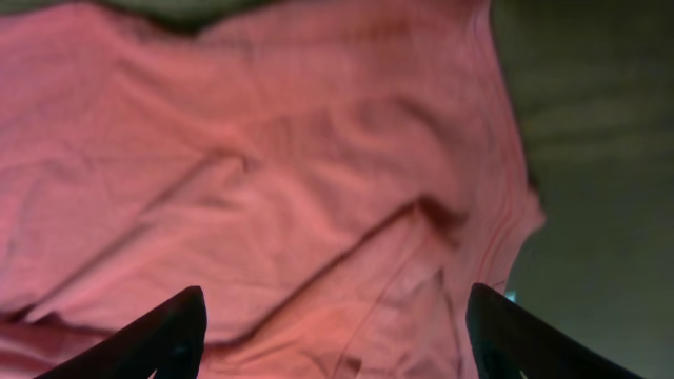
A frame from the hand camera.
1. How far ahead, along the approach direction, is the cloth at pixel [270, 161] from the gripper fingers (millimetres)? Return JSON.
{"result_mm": 155}
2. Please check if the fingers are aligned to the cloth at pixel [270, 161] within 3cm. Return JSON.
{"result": false}
